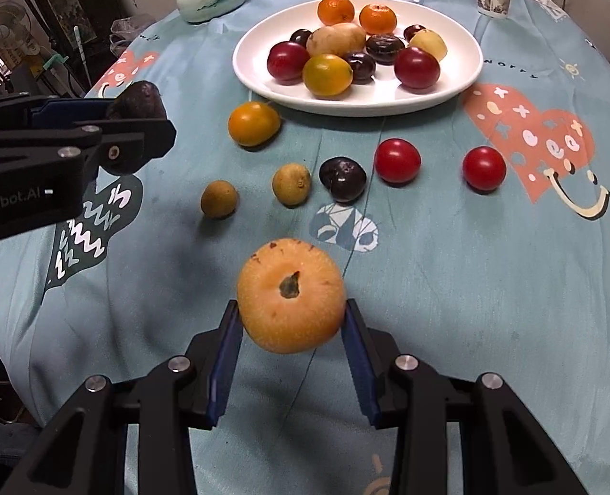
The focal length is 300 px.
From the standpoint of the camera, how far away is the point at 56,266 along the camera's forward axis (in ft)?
0.714

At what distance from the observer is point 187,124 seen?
261mm

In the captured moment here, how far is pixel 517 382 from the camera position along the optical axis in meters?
0.128

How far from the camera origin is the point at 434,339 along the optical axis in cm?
15.1

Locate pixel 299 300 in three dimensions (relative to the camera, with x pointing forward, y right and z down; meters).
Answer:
(0.104, -0.002, 0.019)

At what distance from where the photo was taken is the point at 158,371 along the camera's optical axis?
0.073 meters

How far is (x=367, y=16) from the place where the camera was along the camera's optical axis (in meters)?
0.252

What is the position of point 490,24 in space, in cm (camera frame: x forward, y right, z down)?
(27.0, 27.7, -31.9)

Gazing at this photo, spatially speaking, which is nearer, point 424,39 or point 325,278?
point 325,278

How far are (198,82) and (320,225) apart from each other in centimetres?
24.6

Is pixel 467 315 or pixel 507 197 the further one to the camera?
pixel 507 197

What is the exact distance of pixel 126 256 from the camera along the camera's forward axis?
0.206 m

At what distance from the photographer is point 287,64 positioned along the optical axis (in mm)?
227

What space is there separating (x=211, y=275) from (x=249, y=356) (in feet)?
0.199

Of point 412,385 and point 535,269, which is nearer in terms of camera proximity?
point 412,385

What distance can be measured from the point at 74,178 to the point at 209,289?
135mm

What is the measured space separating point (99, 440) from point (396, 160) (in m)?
0.199

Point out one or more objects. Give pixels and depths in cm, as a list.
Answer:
- round orange-tan fruit (292, 297): 10.6 cm
